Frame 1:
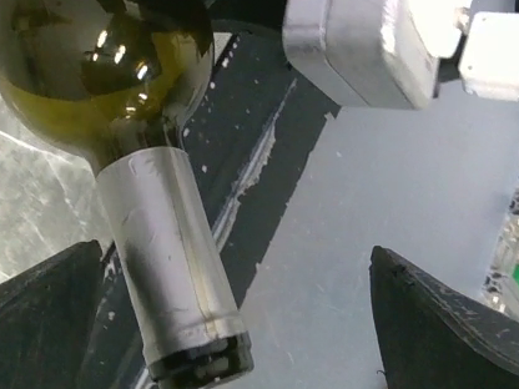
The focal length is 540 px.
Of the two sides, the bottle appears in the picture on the left.
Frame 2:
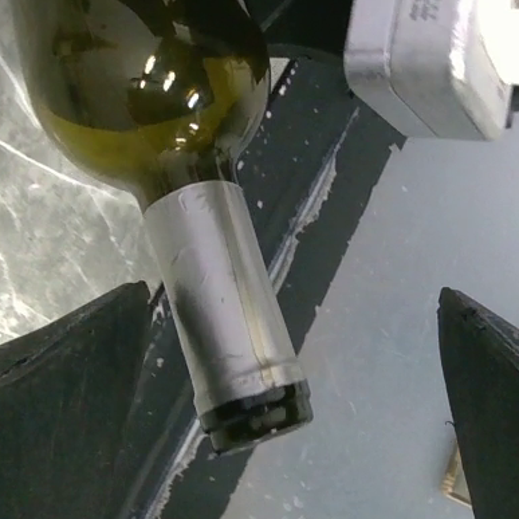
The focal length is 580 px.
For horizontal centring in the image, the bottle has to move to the right.
